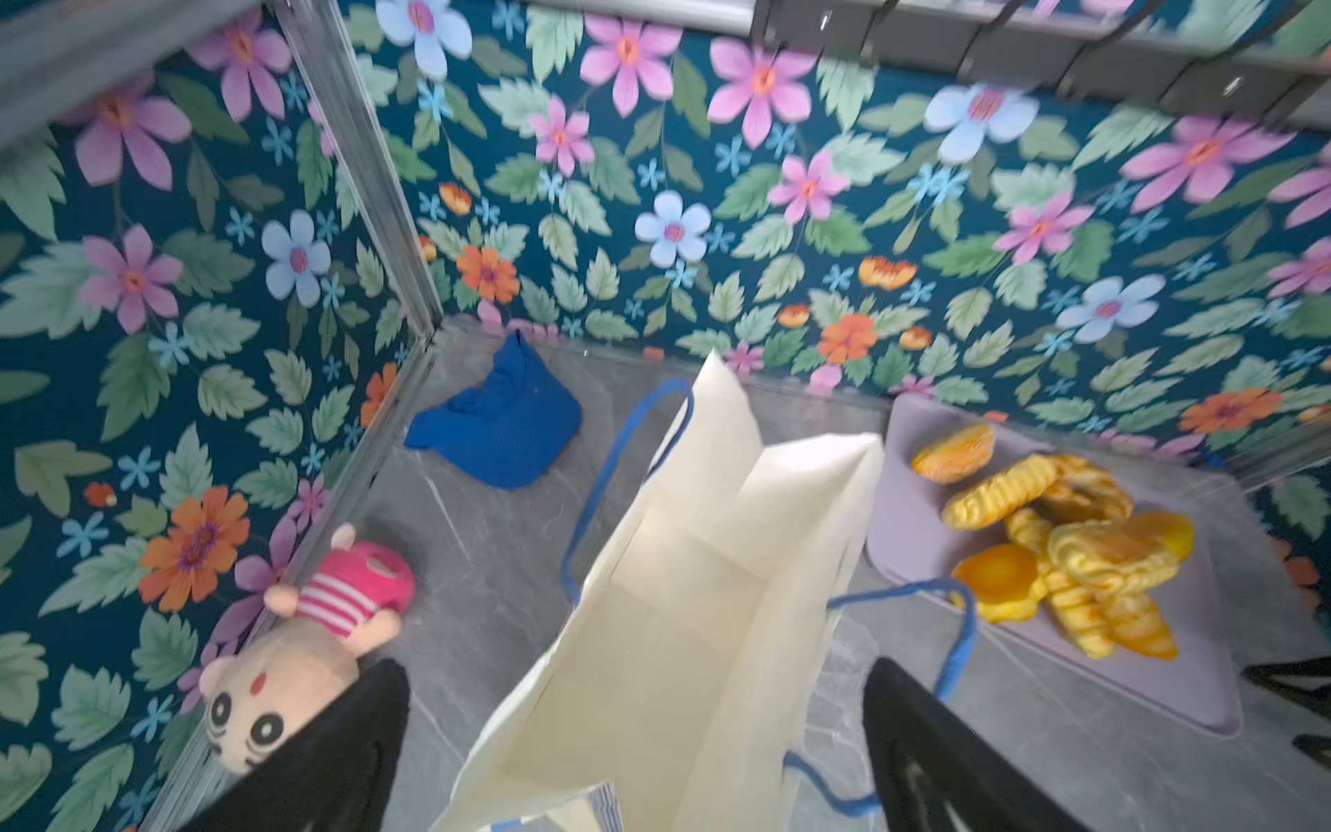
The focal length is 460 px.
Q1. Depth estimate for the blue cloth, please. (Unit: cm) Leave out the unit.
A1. 55.2

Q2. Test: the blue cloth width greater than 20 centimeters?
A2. no

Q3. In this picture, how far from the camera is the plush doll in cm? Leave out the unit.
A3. 35.3

